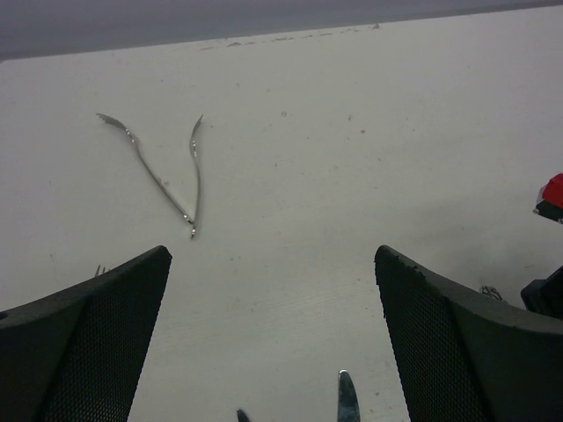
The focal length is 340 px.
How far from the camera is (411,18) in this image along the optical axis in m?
0.573

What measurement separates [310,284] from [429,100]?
0.321 metres

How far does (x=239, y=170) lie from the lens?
42.3 centimetres

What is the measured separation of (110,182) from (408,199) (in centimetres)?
36.0

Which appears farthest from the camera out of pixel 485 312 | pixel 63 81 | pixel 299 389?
pixel 63 81

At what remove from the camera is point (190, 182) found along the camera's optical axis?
1.352 ft

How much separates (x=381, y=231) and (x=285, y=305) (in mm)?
140

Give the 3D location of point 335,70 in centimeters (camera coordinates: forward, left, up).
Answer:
(50.3, -7.1, 21.1)

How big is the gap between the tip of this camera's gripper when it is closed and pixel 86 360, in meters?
0.075

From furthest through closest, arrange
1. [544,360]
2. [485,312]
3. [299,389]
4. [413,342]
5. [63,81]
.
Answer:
[63,81], [299,389], [413,342], [485,312], [544,360]

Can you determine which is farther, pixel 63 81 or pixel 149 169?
pixel 63 81

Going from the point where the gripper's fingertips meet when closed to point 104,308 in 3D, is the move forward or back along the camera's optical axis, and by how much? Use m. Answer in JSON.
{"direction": "back", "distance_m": 0.050}

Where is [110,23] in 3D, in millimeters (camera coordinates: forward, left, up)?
(505, 263, 284)

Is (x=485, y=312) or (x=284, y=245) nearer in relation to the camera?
(x=485, y=312)

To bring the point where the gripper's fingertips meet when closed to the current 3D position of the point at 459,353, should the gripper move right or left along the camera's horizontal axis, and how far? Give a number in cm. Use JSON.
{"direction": "right", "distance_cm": 4.8}

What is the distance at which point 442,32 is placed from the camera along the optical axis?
55.1 centimetres

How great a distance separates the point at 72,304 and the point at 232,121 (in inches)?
15.56

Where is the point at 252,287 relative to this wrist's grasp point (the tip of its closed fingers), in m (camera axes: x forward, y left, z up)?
(0.215, 0.029, -0.054)

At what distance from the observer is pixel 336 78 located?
19.53 inches

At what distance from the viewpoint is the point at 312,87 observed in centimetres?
48.7

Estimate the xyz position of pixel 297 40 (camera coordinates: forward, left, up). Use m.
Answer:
(0.525, -0.016, 0.267)

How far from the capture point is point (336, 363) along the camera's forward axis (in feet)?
1.101

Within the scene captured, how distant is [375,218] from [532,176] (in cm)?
22.6

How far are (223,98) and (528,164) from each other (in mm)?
419

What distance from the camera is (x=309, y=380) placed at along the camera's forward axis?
328 mm

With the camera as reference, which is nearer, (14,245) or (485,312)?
(485,312)

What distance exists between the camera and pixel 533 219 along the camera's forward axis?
41.5cm
